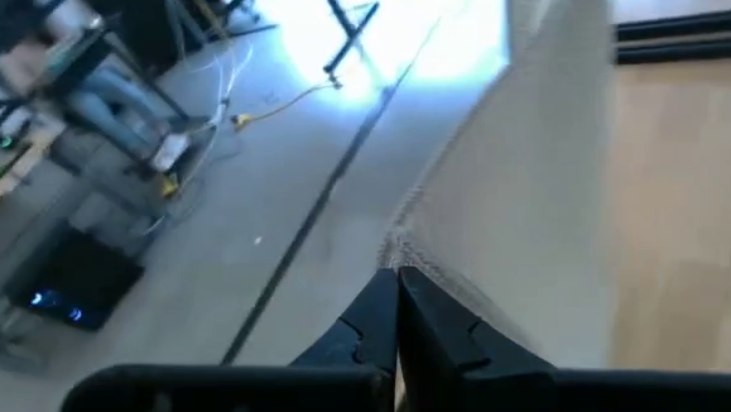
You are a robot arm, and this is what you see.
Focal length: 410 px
I want to know how far the spot at (18,62) is from the camera. Measure in centimeters. Digits only. -> 256
In this image, is the spot at (648,244) over 80 centimetres away from the camera? True or false? -> false
Can you tell how far the spot at (48,147) is from the camera? Measure in centimeters. Digits only. -> 239
Is the spot at (235,19) farther from the camera than the spot at (154,49), or is it the other way around? -> spot at (235,19)
For this image, determine the depth of the spot at (157,56). Measure in centimeters. Digits only. -> 386
For this image, determine the depth of the spot at (202,15). Measure in centimeters. Digits only. -> 408
